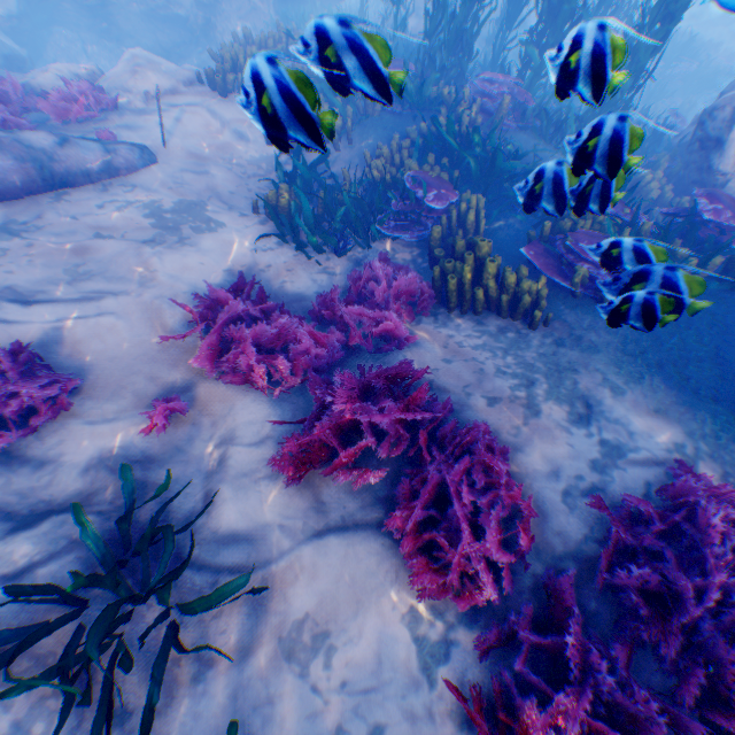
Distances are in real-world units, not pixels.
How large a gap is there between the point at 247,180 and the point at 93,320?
439cm

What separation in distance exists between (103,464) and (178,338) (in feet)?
4.88

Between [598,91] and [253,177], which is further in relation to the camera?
[253,177]

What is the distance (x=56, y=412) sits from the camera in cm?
368

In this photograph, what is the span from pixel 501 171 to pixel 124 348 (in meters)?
6.59

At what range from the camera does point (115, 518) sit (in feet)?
10.5

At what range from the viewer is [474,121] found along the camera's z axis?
728cm

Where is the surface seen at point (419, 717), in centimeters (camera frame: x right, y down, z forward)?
(35, 232, 244)

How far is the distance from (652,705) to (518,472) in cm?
161

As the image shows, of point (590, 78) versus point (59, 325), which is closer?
point (590, 78)

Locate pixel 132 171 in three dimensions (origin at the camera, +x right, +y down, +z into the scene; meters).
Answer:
(-4.18, -3.48, 6.54)

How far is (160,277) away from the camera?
5102 mm

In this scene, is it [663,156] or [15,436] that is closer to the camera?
[15,436]

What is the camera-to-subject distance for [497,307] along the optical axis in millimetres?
5000

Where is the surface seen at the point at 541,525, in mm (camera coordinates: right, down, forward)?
(1452, 1318, 3066)

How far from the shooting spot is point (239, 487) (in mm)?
3438

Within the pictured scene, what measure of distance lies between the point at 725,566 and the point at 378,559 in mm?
2345

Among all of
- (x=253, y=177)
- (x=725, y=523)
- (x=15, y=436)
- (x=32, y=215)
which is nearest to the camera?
(x=725, y=523)

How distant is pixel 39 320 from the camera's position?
14.4 ft

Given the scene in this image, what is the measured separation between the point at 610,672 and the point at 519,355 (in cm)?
301

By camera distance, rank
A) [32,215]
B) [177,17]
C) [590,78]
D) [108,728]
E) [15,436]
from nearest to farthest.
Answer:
[590,78]
[108,728]
[15,436]
[32,215]
[177,17]

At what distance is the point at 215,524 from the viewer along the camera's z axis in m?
3.24

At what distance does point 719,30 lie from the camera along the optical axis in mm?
22781
